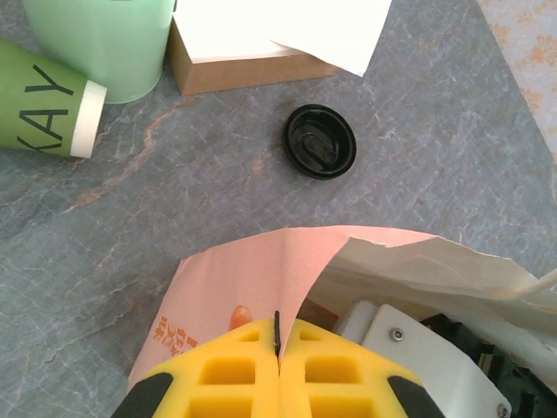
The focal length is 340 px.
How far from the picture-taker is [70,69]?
10.21 inches

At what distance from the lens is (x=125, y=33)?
239 mm

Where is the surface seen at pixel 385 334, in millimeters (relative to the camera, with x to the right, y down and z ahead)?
(45, 51, 138)

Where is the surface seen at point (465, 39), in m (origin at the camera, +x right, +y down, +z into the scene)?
(0.328, -0.292, 0.583)

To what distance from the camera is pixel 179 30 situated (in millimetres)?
310

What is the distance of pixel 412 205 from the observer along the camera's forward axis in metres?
0.454

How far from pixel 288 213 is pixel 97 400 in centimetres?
24.0

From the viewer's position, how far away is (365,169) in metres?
0.433

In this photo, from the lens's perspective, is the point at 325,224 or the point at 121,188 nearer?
the point at 121,188

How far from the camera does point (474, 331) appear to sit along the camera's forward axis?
173 millimetres

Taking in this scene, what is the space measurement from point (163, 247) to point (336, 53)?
266 millimetres

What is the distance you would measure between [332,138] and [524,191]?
1.254 feet

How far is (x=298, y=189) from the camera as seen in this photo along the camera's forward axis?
1.271 ft

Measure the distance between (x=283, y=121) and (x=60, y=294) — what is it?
0.279 meters

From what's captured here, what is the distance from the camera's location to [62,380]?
0.265 meters

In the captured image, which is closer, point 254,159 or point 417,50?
point 254,159

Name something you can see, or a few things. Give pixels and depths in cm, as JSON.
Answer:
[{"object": "lidless dark green cup", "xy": [39, 109], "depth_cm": 23.7}, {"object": "loose black lid", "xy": [320, 140], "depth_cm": 40.7}]

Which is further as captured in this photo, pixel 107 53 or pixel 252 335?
pixel 107 53
